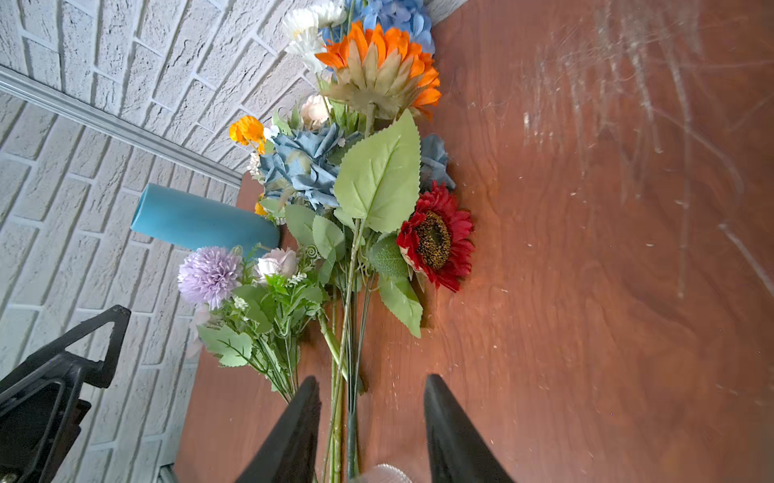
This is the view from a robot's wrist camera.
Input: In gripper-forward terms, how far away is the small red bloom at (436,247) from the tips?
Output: 14.9 cm
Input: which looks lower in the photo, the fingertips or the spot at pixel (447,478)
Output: the spot at pixel (447,478)
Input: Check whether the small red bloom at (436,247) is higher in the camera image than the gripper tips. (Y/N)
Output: Y
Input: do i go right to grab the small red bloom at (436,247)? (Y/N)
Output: Y
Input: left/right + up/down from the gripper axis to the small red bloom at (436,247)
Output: 5.4 cm to the right, 2.7 cm down
